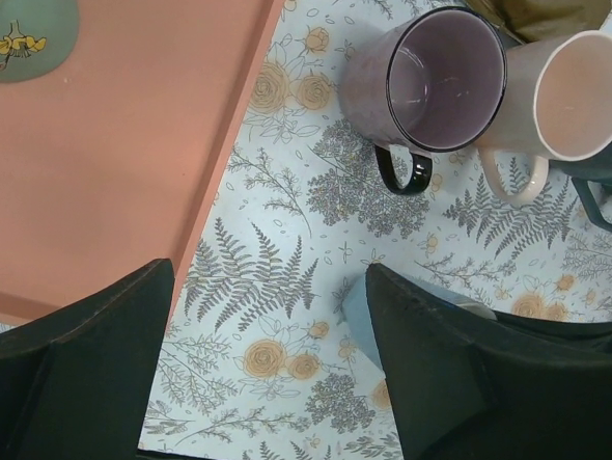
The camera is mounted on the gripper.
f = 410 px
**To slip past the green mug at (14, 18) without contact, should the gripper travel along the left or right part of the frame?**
right

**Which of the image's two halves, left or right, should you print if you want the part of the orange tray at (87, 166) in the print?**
left

